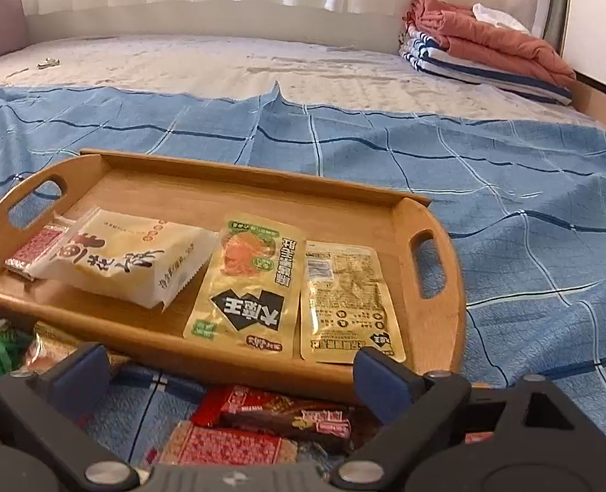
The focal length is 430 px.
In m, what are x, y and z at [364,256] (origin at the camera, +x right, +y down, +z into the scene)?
(0.050, 0.008, 0.346)

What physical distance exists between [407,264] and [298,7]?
1.425 metres

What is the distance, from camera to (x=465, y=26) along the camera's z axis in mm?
1115

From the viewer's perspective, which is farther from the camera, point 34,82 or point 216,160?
point 34,82

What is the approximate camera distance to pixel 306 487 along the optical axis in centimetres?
5.6

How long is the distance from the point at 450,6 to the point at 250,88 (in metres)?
0.989

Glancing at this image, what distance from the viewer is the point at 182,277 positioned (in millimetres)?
269

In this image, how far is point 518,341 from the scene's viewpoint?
0.956 feet

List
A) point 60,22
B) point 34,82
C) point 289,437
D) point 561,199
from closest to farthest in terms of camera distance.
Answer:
point 289,437 < point 561,199 < point 34,82 < point 60,22

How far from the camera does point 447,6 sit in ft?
4.376

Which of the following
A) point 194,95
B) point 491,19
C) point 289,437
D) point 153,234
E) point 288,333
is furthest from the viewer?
point 491,19

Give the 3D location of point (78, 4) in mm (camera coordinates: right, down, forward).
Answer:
(-860, -977, 1369)

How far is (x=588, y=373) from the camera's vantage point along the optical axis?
267 mm

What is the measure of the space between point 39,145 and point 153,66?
0.565 meters

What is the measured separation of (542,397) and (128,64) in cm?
115.5

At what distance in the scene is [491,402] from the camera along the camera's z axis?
0.266 feet

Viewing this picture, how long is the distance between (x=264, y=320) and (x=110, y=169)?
275 millimetres

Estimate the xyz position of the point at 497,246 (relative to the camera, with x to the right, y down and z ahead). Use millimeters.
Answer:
(182, 0, 376)

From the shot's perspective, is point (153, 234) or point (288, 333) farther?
point (153, 234)

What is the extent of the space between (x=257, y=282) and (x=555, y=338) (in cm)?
21.6

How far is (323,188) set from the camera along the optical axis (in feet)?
1.400

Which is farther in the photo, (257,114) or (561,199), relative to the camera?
(257,114)

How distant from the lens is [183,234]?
0.291 meters
